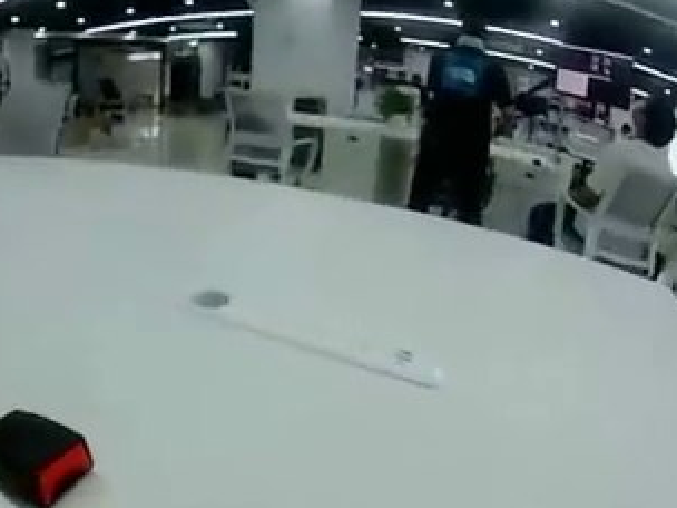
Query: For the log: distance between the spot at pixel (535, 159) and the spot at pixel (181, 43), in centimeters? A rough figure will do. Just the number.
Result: 434
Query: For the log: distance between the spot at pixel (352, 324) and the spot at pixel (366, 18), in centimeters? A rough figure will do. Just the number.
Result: 550
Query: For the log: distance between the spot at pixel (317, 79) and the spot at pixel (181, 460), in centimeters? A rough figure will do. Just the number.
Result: 524
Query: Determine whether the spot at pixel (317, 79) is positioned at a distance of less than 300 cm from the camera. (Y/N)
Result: N
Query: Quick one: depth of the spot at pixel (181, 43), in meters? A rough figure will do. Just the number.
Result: 5.23
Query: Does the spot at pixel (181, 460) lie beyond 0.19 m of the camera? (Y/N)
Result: Y
